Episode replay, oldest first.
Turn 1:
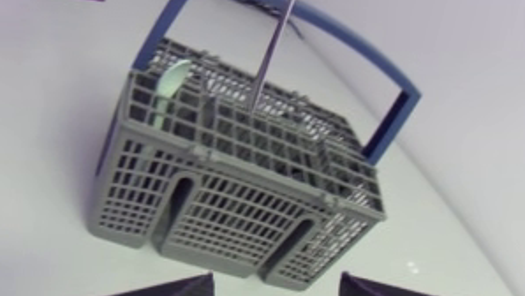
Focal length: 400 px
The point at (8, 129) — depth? 32.8cm
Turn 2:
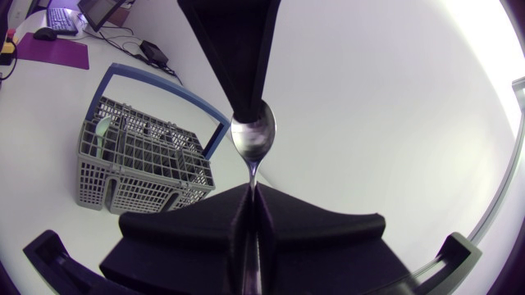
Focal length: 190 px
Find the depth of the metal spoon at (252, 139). 11.0cm
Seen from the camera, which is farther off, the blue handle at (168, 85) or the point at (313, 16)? the point at (313, 16)
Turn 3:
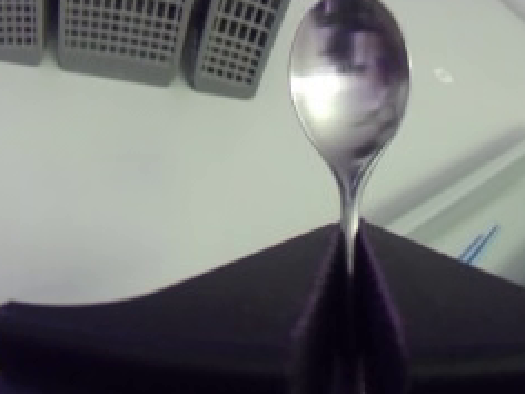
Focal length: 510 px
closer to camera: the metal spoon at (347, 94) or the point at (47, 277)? the metal spoon at (347, 94)
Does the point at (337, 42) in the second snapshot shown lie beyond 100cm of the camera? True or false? false
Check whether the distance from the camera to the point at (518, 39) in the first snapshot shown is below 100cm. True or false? true
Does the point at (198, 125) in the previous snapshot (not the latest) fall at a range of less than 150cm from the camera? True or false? true
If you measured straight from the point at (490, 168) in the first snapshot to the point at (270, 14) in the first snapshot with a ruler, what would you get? 71.2cm
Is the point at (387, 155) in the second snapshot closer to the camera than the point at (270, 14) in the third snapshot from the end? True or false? true
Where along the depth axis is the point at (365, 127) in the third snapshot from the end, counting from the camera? 78.9cm
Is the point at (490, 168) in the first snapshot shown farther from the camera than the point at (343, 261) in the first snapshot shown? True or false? true
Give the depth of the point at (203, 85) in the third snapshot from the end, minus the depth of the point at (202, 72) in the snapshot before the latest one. -58.7cm
